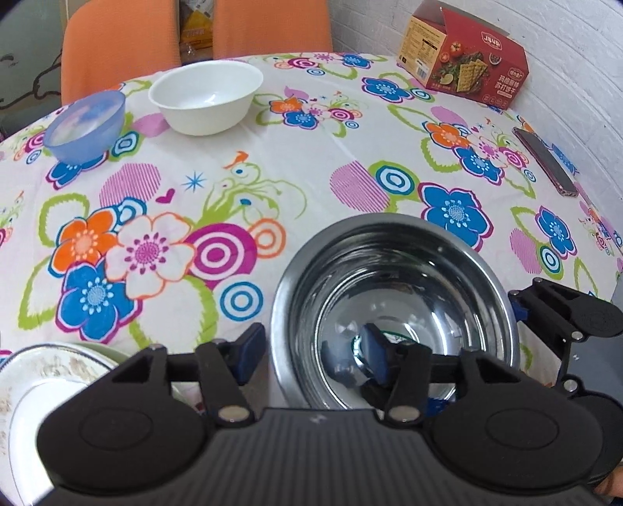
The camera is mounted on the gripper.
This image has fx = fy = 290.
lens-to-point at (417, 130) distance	32 cm
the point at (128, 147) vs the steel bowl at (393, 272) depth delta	6 cm
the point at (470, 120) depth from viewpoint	38 cm
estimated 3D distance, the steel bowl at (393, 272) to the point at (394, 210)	8 cm
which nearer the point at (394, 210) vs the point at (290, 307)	the point at (290, 307)
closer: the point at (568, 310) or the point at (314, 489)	the point at (314, 489)
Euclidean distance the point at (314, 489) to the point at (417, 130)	36 cm
